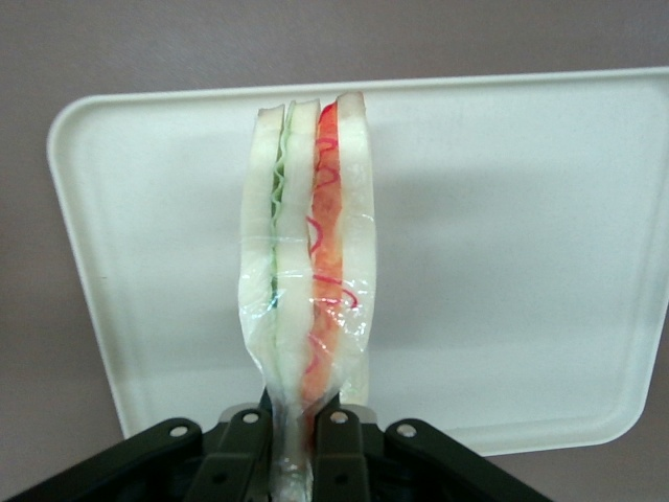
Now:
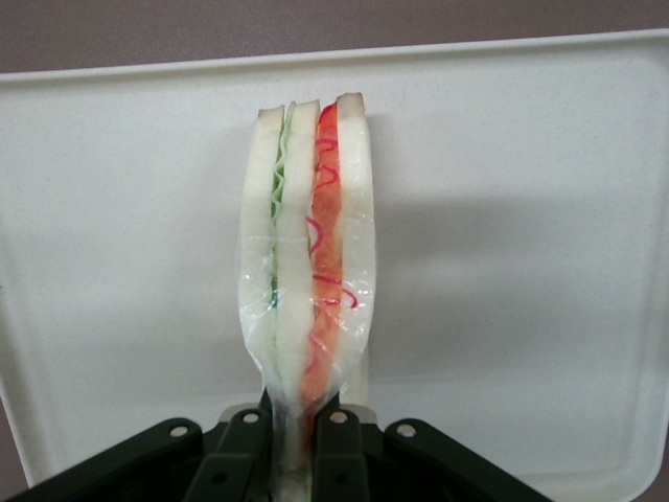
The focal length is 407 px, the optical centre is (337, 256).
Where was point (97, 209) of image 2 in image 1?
[193, 207]
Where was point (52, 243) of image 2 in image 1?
[151, 236]
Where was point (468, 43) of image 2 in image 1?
[516, 70]
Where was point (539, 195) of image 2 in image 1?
[564, 194]
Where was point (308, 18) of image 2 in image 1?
[386, 45]
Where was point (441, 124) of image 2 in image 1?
[490, 137]
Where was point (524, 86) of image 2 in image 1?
[558, 106]
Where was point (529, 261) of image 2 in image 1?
[553, 249]
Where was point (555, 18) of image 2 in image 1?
[586, 51]
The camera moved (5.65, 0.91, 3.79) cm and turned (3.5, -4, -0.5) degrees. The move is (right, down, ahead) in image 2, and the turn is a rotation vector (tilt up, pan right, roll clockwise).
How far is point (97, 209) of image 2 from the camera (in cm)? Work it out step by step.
Match in image 1: (193, 207)
Lens distortion: small
With the camera's turn undone = (193, 207) rotated by (-3.5, 4, 0.5) degrees = (225, 232)
Parallax in x = 225 − 97 = 128 px
Pixels from centre = 225 − 337 = -112 px
Depth = (focal length × move right − pixels from centre × move ahead) / parallax = (407 × 5.65 − (-112) × 3.79) / 128 = (2299.55 − (-424.48)) / 128 = 2724.03 / 128 = 21.3 cm
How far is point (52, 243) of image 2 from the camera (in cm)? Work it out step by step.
Match in image 1: (151, 236)
Lens distortion: small
With the camera's turn undone = (151, 236) rotated by (-3.5, 4, 0.5) degrees = (185, 260)
Parallax in x = 185 − 52 = 133 px
Pixels from centre = 185 − 337 = -152 px
Depth = (focal length × move right − pixels from centre × move ahead) / parallax = (407 × 5.65 − (-152) × 3.79) / 133 = (2299.55 − (-576.08)) / 133 = 2875.63 / 133 = 21.6 cm
